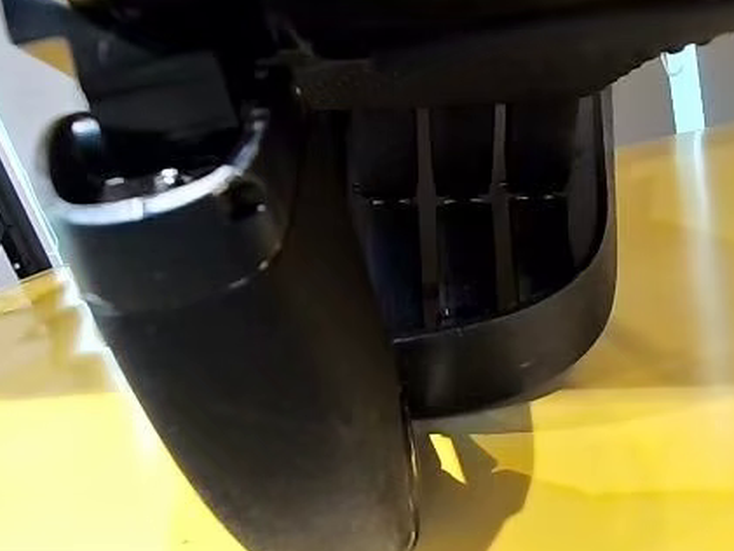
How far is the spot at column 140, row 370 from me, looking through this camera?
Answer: ~6.5cm
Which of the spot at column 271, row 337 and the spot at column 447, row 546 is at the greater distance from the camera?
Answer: the spot at column 447, row 546
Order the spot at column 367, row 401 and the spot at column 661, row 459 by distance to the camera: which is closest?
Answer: the spot at column 367, row 401
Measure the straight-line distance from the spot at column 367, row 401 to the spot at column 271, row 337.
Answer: ~1.9cm
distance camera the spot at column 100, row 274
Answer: ~5.9cm
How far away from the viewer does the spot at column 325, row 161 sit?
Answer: ~6.4cm
